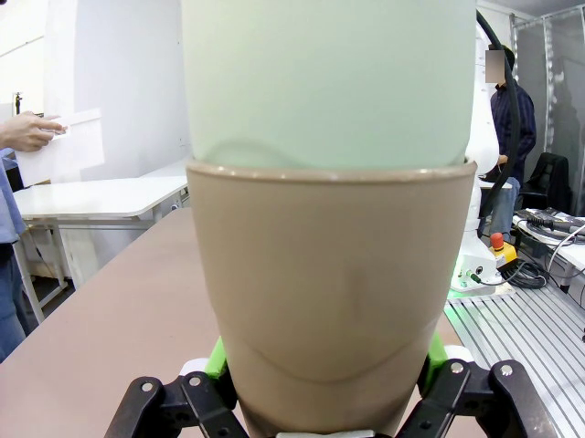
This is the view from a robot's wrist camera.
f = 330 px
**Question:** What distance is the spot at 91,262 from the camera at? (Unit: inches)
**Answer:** 71.2 in

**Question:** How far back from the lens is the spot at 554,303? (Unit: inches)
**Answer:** 25.5 in

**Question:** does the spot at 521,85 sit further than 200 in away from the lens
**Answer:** No

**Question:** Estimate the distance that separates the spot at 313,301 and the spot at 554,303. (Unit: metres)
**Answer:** 0.902 m

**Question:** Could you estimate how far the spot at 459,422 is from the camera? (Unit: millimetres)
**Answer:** 252 mm

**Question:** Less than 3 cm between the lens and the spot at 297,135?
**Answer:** No

